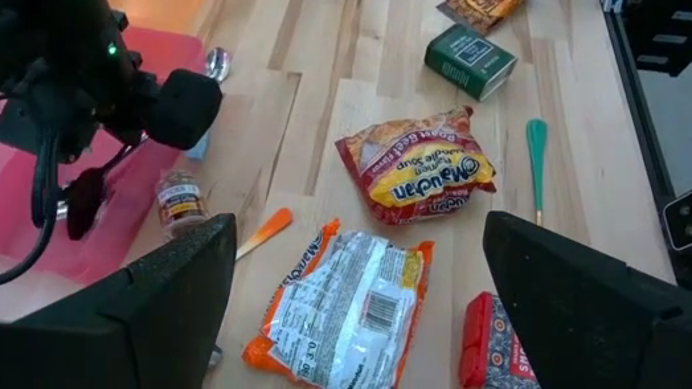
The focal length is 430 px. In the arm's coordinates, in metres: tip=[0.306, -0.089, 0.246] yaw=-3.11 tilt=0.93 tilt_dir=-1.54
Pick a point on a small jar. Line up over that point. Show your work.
Small jar: pixel (177, 196)
Where the gripper would land: (338, 360)
Gap right in the picture ≈ -0.135 m
Gap up in the picture ≈ 0.127 m
Picture right, in the arm's axes = (cos(yaw), sin(yaw)) = (cos(-3.11), sin(-3.11)) = (-1.000, -0.032)
Picture up, in the arm's axes = (-sin(yaw), cos(yaw)) = (0.032, -1.000)
Move = gap right × picture right + gap up × picture up = -0.135 × (-1.000, -0.032) + 0.127 × (0.032, -1.000) = (0.139, -0.123) m
New position = tip + move = (0.306, -0.089) + (0.139, -0.123) = (0.445, -0.212) m
Distance to move = √(0.139² + (-0.123)²) = 0.186 m
Lined up to begin with (within 0.02 m)? 0.186 ≥ 0.02, so no
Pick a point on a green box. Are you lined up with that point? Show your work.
Green box: pixel (470, 57)
Where the gripper would land: (338, 360)
Gap right in the picture ≈ 0.149 m
Gap up in the picture ≈ 0.299 m
Picture right, in the arm's axes = (cos(yaw), sin(yaw)) = (cos(-3.11), sin(-3.11)) = (-1.000, -0.032)
Picture up, in the arm's axes = (-sin(yaw), cos(yaw)) = (0.032, -1.000)
Move = gap right × picture right + gap up × picture up = 0.149 × (-1.000, -0.032) + 0.299 × (0.032, -1.000) = (-0.139, -0.304) m
New position = tip + move = (0.306, -0.089) + (-0.139, -0.304) = (0.167, -0.393) m
Distance to move = √((-0.139)² + (-0.304)²) = 0.334 m
Lined up (within 0.02 m)? 0.334 ≥ 0.02, so no
